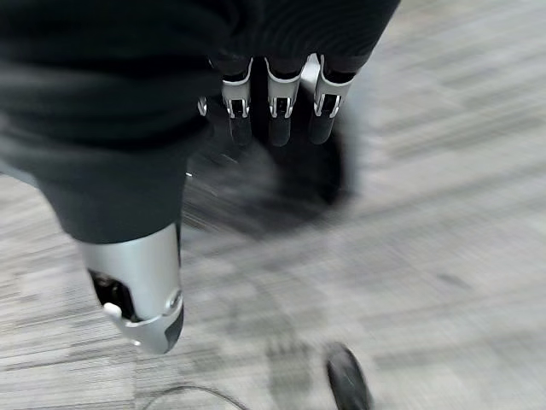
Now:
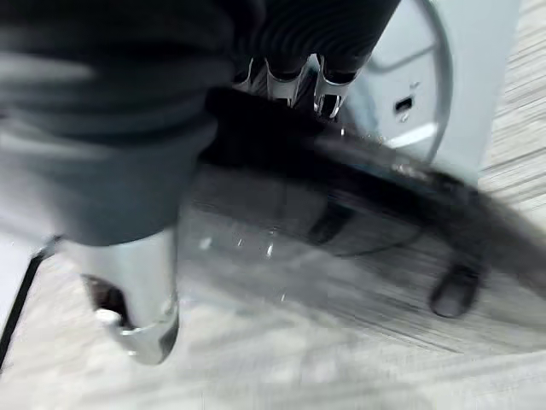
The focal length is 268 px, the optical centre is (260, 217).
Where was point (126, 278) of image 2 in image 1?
on the gripper
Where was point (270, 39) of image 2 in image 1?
on the gripper
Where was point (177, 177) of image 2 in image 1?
on the gripper
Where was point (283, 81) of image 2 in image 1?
on the gripper
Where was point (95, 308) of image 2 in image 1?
on the gripper
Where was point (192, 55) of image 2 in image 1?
on the gripper
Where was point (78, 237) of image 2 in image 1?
on the gripper
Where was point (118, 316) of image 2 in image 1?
on the gripper
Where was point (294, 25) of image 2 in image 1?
on the gripper
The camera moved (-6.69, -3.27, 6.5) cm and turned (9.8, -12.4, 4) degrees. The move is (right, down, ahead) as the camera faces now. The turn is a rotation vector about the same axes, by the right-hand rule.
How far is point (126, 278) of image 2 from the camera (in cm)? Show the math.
Match in image 1: it moves with the camera, so can't triangulate
Depth by eye ≈ 7.3 cm
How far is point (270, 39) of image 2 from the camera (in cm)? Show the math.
Match in image 1: it moves with the camera, so can't triangulate
Depth by eye ≈ 6.9 cm
